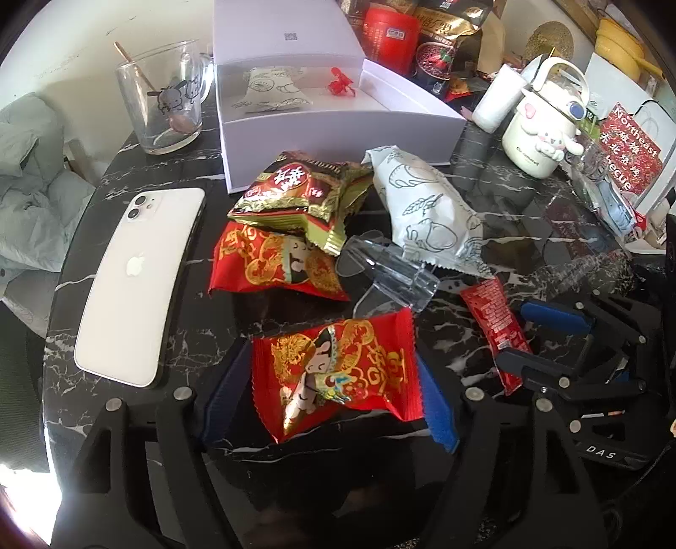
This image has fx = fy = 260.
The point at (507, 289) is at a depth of 0.17 m.
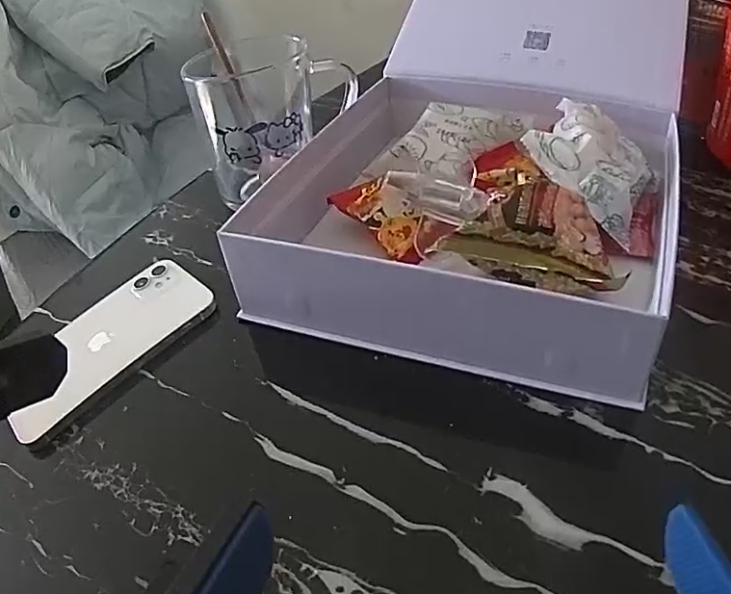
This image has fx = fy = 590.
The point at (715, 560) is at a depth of 0.08 m.
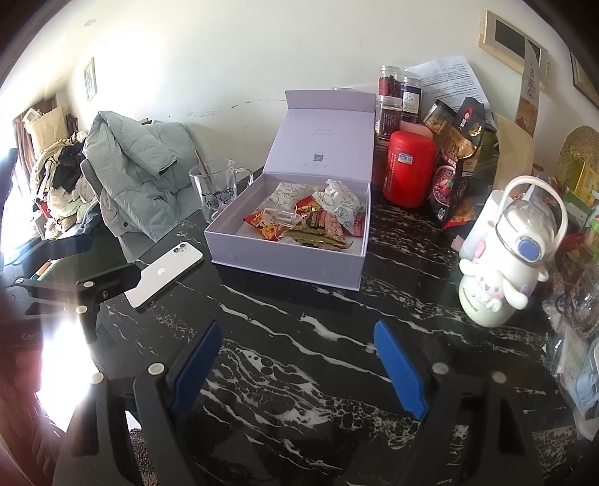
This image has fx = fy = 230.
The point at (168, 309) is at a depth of 0.28 m.
